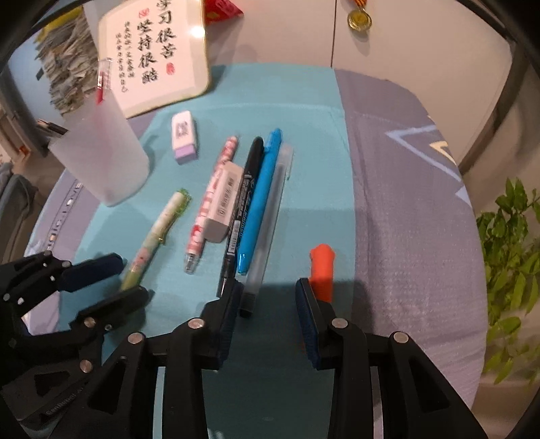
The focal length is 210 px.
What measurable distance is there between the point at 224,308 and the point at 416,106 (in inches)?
14.92

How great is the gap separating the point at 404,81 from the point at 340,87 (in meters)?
0.342

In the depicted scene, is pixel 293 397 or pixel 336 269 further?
pixel 336 269

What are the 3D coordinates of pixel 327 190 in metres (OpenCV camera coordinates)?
(0.047, -0.032, 0.158)

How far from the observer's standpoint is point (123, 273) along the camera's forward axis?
13.5cm

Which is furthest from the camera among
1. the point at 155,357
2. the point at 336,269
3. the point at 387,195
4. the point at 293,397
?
the point at 387,195

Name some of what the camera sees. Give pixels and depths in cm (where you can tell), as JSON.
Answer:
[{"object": "orange marker", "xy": [322, 270], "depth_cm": 12.1}, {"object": "clear pen", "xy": [267, 230]}, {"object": "framed calligraphy sign", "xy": [155, 54]}, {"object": "plant", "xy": [510, 236]}]

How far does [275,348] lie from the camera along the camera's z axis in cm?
10.9

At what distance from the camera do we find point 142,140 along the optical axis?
213mm

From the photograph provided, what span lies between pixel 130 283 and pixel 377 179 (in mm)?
217

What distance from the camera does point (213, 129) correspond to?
204 millimetres

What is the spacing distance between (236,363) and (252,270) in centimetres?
6.0

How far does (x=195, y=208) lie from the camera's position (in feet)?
0.520

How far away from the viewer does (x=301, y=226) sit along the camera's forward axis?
0.477 feet

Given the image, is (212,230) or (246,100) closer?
(212,230)

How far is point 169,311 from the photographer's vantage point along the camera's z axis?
122mm

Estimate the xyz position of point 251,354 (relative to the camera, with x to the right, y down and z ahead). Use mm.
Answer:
(-10, 74, 108)

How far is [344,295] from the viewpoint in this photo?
0.121 metres
